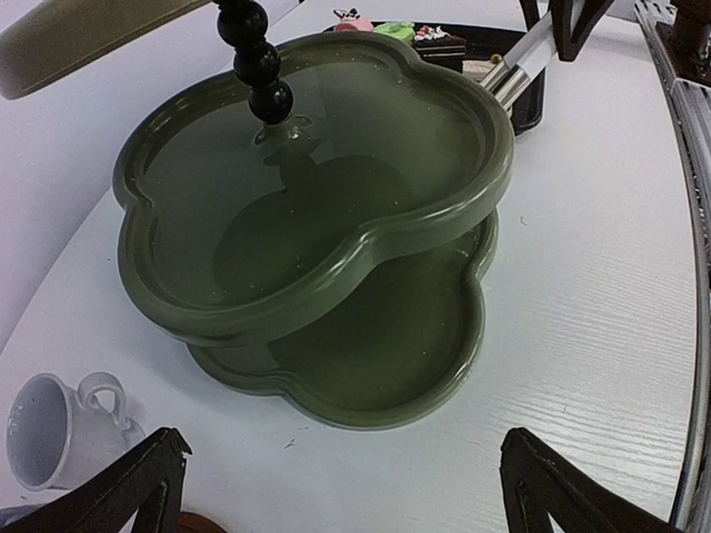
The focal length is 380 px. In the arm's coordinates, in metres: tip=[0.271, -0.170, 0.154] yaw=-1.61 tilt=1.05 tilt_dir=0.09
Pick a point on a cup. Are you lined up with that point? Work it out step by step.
Cup: pixel (52, 439)
Where the gripper would land if lowered vertically: (400, 472)
Error right in the image ≈ -0.262 m
Error up in the image ≈ -0.005 m (measured in the arm's xy plane; from this camera angle, the point appears above the landing spot)
Image right, in the arm's axes = (cos(yaw), sin(yaw)) = (cos(-1.61), sin(-1.61)) = (-0.039, -0.999)
Image up, in the arm's axes = (-sin(yaw), cos(yaw)) = (0.999, -0.039)
Move = error right × image right + error up × image up = -0.262 × (-0.039, -0.999) + (-0.005) × (0.999, -0.039) = (0.005, 0.262) m
New position = tip + move = (0.271, -0.170) + (0.005, 0.262) = (0.276, 0.092) m
Length of the move = √(0.005² + 0.262²) = 0.262 m
Lined up (within 0.02 m)? 0.262 ≥ 0.02, so no
